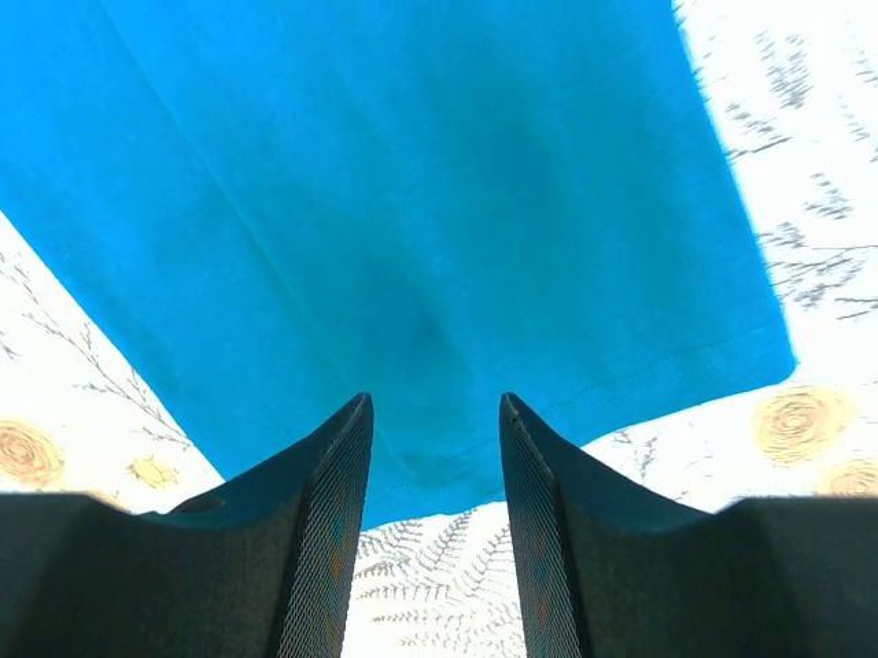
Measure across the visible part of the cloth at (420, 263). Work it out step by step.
Actual size ~ 22.9 cm
Endpoints: (47, 263), (762, 263)
Size in the image = 762 - 47 = 715 px
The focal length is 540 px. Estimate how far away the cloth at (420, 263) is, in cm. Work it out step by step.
Distance from the camera = focal length * actual size / size in the image = 540 * 22.9 / 715 = 17.3 cm
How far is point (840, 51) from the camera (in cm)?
13.6
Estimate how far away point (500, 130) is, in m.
0.149
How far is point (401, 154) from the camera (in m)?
0.154
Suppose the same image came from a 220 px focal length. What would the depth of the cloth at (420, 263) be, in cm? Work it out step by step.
Distance from the camera = focal length * actual size / size in the image = 220 * 22.9 / 715 = 7.0 cm
